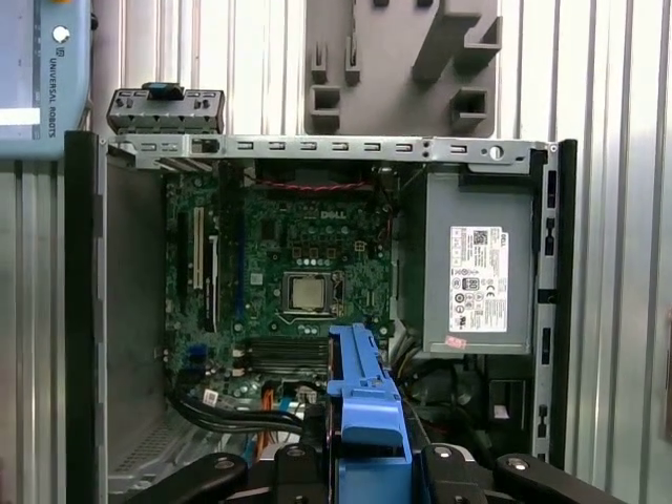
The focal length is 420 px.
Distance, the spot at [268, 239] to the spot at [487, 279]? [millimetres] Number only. 235
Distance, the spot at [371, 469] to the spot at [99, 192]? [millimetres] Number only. 277
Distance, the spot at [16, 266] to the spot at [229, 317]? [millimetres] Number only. 270
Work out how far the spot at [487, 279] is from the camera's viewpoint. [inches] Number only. 11.9
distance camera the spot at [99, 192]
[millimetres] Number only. 296
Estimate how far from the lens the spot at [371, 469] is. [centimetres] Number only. 11.3
